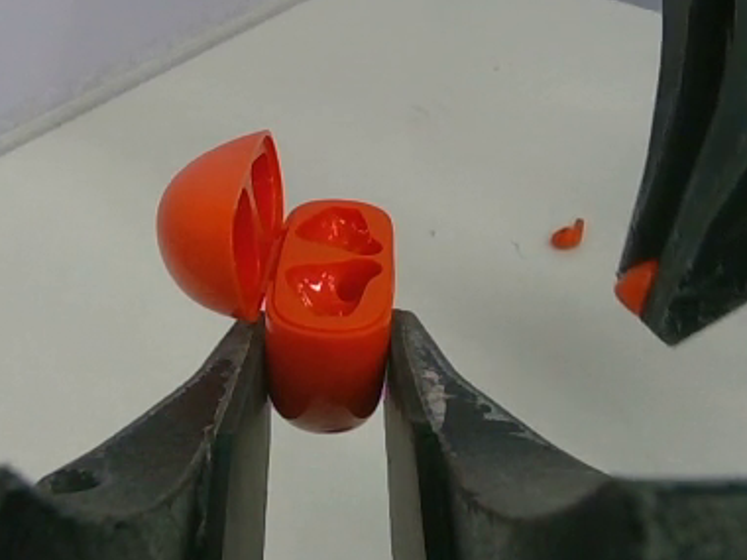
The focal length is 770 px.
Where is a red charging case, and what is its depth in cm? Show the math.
Location: (317, 264)
Opposite edges: (206, 152), (382, 377)
Size in pixels = sqrt((382 - 206)**2 + (377 - 152)**2) = 286 px
True size ~ 4.8 cm
Depth = focal length * true size / size in pixels = 770 * 4.8 / 286 = 12.9 cm
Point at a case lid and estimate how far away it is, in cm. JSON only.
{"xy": [221, 211], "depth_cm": 11.9}
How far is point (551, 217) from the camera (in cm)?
53.0
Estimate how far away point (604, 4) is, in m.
0.757
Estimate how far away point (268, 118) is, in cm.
64.9
